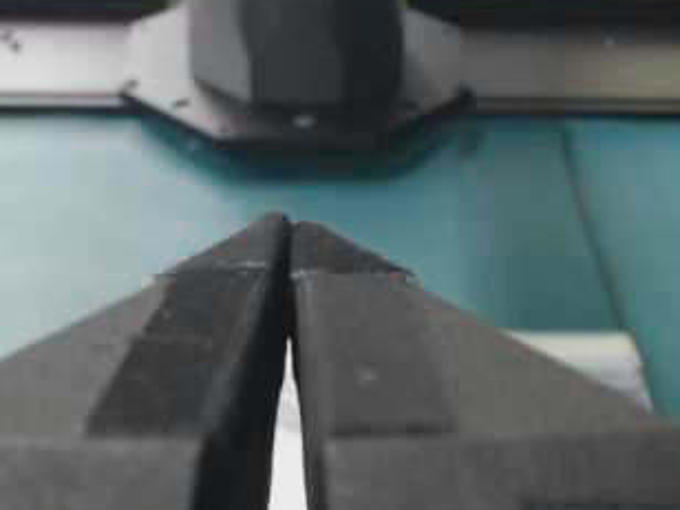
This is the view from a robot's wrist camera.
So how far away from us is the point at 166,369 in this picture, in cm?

Depth: 10 cm.

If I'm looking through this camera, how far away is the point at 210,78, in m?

The depth is 0.78 m.

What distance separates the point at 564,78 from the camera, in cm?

About 88 cm.

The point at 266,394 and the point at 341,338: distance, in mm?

Approximately 21 mm.

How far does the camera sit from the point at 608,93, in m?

Estimated at 0.86 m.

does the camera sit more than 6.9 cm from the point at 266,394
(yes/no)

Yes.

